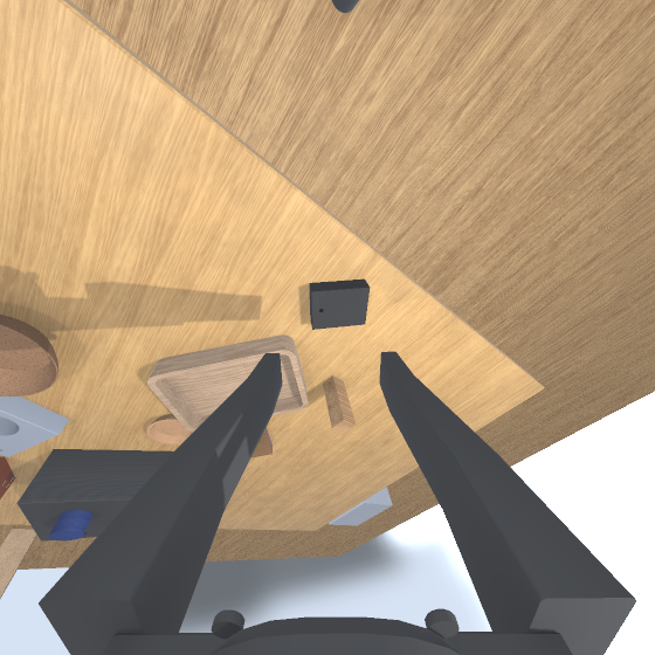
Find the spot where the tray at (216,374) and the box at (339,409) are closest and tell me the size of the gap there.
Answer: Approx. 2.4 centimeters.
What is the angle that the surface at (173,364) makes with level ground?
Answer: Approx. 90 deg.
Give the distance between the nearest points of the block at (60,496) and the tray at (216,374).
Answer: Approx. 10.2 centimeters.
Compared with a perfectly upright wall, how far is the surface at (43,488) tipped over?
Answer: Approx. 0 deg.
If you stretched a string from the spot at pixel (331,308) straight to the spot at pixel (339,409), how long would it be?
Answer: Approx. 13.4 centimeters.
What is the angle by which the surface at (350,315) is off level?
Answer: Approx. 0 deg.
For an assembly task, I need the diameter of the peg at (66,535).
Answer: Approx. 3.5 centimeters.
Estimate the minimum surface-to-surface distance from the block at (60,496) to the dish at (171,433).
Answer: Approx. 4.2 centimeters.
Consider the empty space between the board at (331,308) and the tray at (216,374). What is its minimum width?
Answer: Approx. 3.3 centimeters.
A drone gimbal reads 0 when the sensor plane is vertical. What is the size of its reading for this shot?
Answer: Approx. 51 deg.
